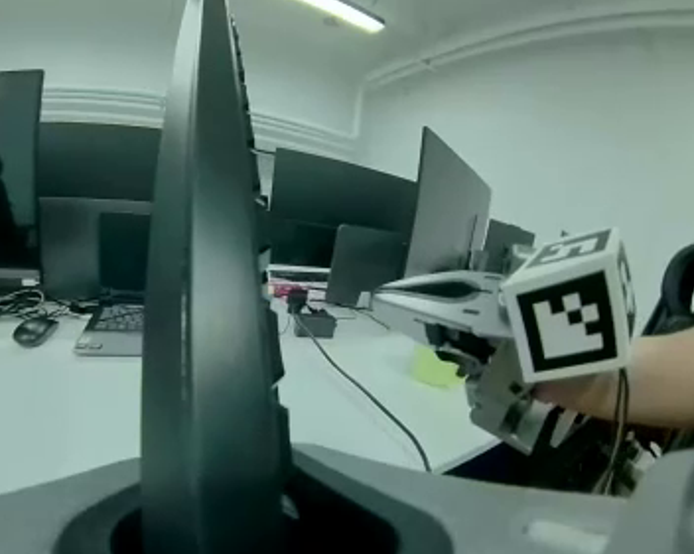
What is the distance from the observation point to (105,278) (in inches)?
19.95

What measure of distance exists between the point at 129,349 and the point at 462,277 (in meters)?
0.48

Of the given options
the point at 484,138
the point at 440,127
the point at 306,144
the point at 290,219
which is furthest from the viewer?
the point at 306,144

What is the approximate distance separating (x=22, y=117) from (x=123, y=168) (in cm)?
41.0

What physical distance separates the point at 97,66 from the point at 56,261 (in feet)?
10.48

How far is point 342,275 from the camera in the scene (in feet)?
3.02

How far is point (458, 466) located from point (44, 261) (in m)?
0.87

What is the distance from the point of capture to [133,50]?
2.14 meters

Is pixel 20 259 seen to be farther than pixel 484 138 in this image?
No

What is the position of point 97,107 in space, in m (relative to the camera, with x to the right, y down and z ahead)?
(-2.344, -1.838, 2.096)

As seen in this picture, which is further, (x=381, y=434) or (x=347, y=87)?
(x=347, y=87)

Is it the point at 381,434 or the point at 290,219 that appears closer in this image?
the point at 381,434

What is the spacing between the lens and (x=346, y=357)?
59.8 centimetres

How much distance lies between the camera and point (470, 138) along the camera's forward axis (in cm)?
294.2

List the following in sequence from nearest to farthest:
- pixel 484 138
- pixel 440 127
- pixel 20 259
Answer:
pixel 20 259 < pixel 484 138 < pixel 440 127

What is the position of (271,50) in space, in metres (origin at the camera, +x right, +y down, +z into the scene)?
(-0.687, -2.635, 2.955)

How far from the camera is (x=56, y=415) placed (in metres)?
0.21

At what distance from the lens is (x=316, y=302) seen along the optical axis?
0.91 meters

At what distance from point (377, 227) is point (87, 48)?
3.44m

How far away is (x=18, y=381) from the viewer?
224 millimetres

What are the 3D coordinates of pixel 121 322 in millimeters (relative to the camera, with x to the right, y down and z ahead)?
(-432, 86, 461)

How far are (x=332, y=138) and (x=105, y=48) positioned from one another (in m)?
2.82

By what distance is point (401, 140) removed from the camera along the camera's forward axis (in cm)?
342.3
